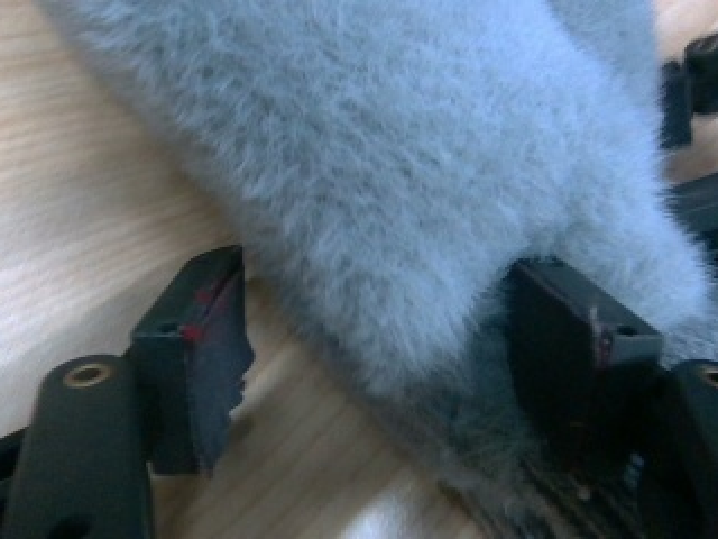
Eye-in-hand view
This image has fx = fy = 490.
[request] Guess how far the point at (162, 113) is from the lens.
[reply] 0.080 meters
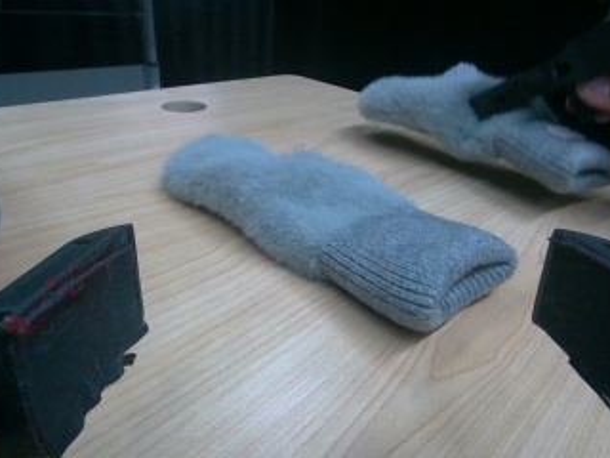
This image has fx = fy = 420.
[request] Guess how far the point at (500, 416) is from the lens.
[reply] 0.153 meters
